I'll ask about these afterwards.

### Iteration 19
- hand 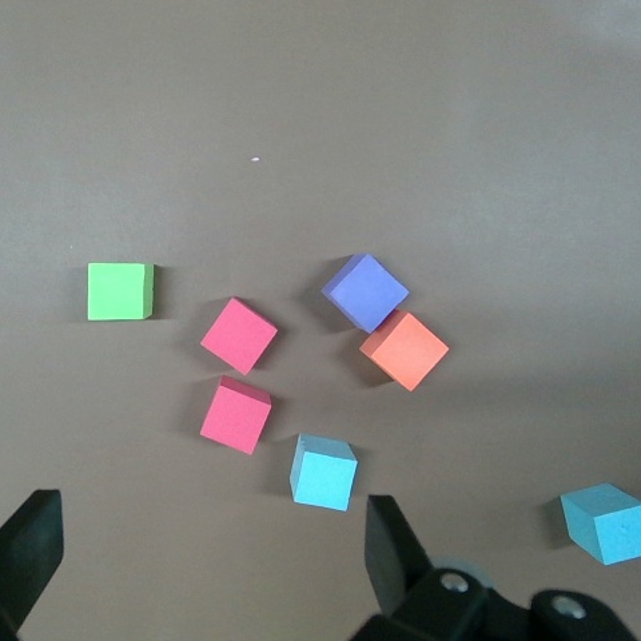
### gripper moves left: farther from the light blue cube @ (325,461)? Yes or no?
Yes.

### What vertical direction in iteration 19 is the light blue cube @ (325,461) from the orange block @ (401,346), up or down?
Down.

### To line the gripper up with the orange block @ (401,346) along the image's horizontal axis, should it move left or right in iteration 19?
Right.


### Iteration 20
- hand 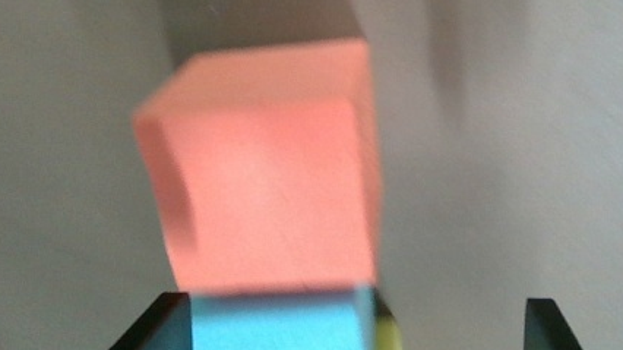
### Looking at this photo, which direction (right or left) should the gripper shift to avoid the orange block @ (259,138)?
Right.

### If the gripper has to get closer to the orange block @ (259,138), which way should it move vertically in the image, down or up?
Up.

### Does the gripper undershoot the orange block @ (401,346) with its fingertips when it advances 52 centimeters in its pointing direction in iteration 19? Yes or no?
No.

